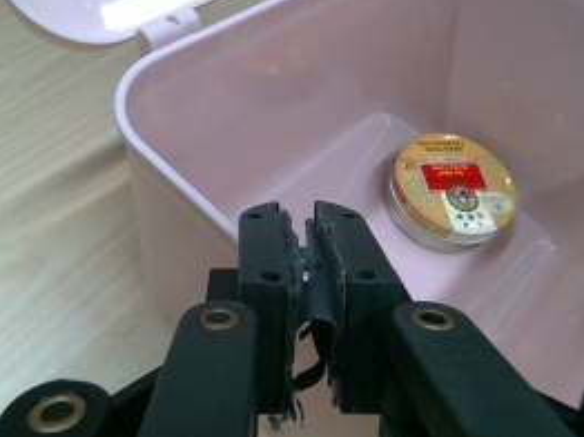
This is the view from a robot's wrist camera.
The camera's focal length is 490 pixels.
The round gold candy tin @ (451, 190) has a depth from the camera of 27 cm.
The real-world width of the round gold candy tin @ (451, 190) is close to 7 cm.
